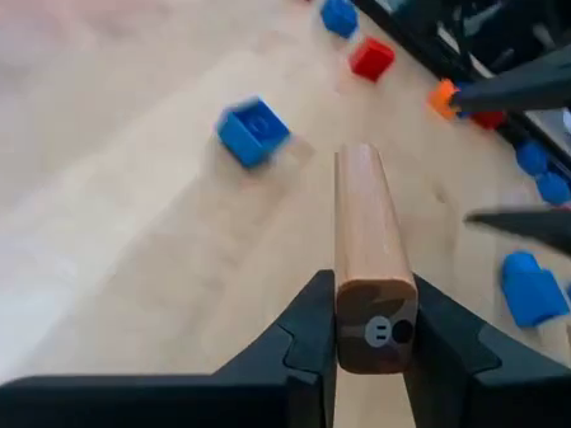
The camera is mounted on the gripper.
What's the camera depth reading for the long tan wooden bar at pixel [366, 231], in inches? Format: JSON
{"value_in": 3.9}
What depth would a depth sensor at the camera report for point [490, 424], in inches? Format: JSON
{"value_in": 1.9}
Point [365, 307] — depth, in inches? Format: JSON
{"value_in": 3.2}
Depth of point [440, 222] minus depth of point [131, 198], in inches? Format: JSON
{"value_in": 4.9}
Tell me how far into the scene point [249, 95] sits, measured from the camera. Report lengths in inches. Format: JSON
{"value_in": 11.9}
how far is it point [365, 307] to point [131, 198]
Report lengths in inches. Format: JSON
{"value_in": 6.4}
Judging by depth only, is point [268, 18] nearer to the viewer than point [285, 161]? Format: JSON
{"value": false}
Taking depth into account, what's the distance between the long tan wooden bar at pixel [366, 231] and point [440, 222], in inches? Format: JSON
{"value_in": 10.4}
